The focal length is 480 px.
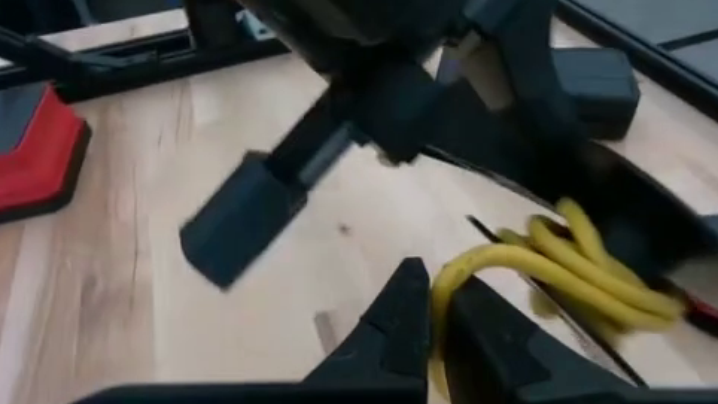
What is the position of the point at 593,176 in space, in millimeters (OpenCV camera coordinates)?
(70, -7, 138)

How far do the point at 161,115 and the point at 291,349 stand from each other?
0.286 meters

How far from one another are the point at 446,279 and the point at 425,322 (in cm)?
2.0

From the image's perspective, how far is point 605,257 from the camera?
12.5 cm

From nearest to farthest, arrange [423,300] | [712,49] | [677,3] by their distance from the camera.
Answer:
[423,300]
[712,49]
[677,3]

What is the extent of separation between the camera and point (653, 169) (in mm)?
347

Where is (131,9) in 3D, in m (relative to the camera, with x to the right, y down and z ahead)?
(-1.039, -0.883, 2.272)

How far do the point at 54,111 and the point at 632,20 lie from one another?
2.371m

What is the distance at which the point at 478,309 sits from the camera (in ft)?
0.263

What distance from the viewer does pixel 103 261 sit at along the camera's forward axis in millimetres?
336

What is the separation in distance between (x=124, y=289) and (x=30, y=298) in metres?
0.059

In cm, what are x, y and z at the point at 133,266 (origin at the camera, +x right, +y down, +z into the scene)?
(-14.9, 4.3, 33.1)

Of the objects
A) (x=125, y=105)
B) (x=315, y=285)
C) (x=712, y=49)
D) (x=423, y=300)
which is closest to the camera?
(x=423, y=300)

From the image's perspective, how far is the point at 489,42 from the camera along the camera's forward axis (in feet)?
0.420

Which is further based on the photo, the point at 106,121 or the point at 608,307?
the point at 106,121

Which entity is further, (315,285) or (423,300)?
(315,285)

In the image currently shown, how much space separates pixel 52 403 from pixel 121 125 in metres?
0.262

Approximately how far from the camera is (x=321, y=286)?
0.993 feet

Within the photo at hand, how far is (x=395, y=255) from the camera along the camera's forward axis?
0.314 meters

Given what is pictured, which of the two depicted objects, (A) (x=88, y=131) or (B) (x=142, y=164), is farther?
(A) (x=88, y=131)

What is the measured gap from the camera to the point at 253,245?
13.1 cm

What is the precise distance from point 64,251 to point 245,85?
22.2cm

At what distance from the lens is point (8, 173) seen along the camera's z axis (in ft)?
1.174
